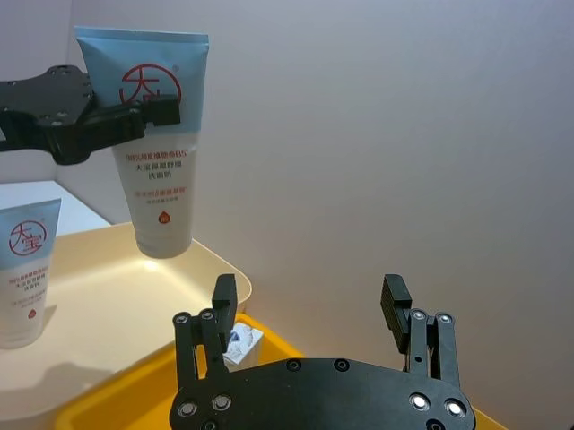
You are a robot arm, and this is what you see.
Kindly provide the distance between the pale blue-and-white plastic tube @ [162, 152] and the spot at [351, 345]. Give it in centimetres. 36 cm
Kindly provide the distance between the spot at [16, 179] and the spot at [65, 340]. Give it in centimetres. 50 cm
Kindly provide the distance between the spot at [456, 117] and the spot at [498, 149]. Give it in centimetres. 5 cm
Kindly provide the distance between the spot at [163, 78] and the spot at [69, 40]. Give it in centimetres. 70 cm
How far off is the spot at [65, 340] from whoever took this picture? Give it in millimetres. 432 mm
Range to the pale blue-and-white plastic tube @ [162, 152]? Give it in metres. 0.24 m
